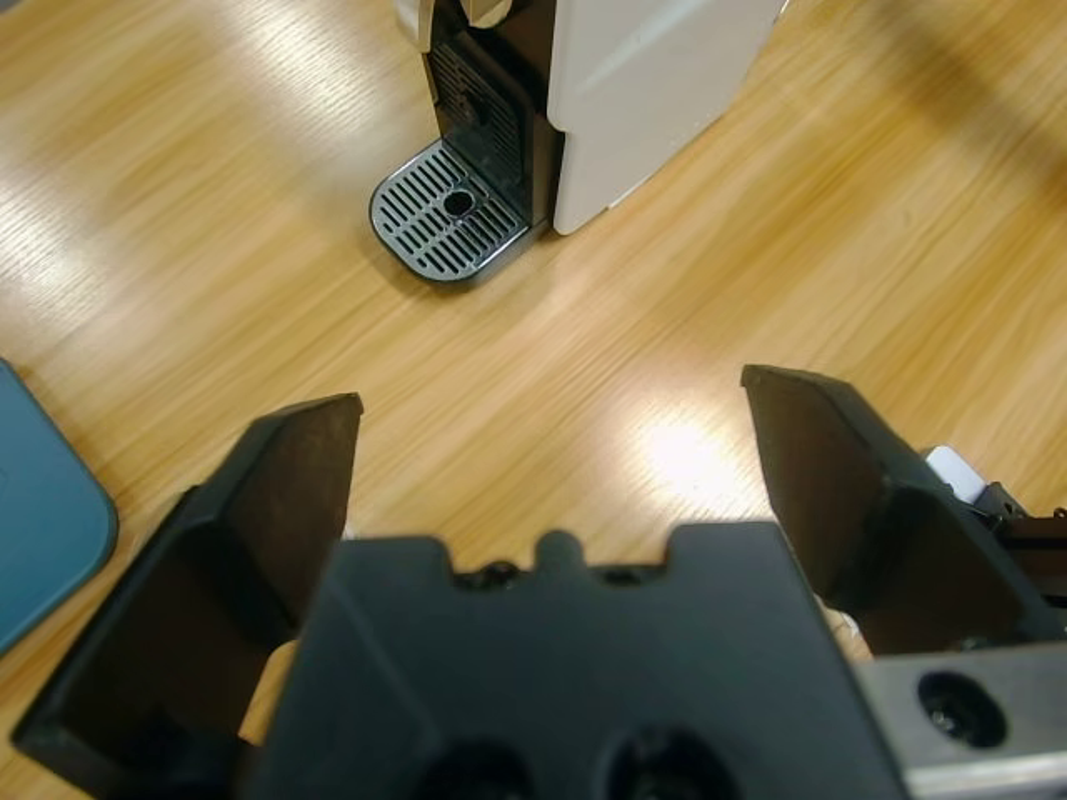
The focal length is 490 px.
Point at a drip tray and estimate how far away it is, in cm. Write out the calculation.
Location: (439, 215)
Endpoints: (396, 171), (491, 269)
Size in the image = √((491 - 396)² + (269 - 171)²) = 136 px
Actual size ≈ 8.7 cm
Distance from the camera = focal length · actual size / size in the image = 490 · 8.7 / 136 = 31.3 cm
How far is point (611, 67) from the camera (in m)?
0.22
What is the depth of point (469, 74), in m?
0.23
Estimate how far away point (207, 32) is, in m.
0.34
